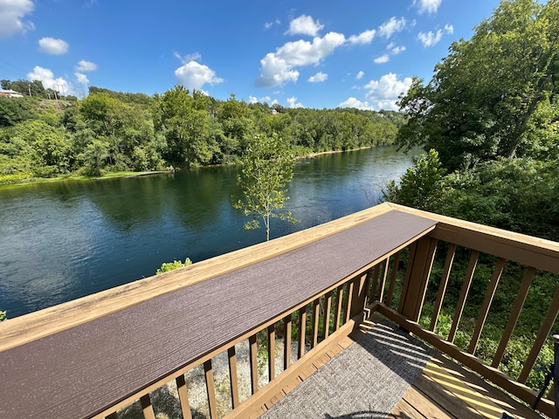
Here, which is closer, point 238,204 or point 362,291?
point 362,291

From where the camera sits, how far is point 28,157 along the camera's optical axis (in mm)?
20172

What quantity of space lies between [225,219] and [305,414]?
1056 cm

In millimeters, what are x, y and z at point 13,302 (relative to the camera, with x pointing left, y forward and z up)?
(7255, 6512, -2537)

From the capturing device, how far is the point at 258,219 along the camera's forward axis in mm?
11672

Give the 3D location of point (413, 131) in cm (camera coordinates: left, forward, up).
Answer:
(-587, 1045, 342)

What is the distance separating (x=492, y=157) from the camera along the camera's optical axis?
8.08 m

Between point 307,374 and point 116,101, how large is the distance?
3236 cm

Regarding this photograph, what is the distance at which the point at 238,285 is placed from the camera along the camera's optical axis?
2.70 feet

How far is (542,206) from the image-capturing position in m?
4.37

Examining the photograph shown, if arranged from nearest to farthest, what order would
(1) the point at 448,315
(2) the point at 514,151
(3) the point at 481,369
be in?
(3) the point at 481,369 → (1) the point at 448,315 → (2) the point at 514,151

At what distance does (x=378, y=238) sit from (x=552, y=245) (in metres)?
0.76

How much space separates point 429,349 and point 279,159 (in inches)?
328

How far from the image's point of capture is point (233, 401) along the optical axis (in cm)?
102

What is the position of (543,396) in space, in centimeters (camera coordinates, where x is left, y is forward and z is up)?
(-131, 118, -93)

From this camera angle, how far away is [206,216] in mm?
11656

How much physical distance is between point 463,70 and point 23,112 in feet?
132

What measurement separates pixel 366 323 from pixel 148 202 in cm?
1467

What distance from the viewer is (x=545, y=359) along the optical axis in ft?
7.00

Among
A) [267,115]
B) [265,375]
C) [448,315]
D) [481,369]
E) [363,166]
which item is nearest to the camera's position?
[481,369]

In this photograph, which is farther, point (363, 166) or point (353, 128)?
point (353, 128)

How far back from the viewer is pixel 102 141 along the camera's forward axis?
2236cm

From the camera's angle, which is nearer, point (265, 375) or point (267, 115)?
point (265, 375)
